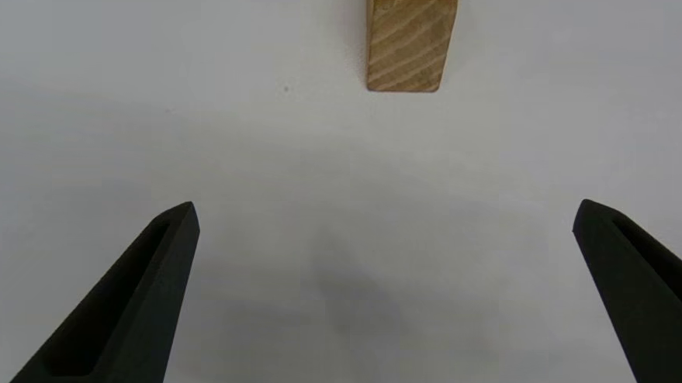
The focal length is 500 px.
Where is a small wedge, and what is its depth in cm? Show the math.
Pixel: (409, 23)
Edge pixels: (366, 22), (454, 23)
Apparent size = sqrt((454 - 366)^2 + (23 - 22)^2) = 88 px
Actual size: about 2.6 cm
Distance = focal length * actual size / apparent size = 500 * 2.6 / 88 = 14.8 cm
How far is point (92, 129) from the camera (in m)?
0.164
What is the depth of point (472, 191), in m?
0.177
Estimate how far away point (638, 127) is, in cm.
17.8
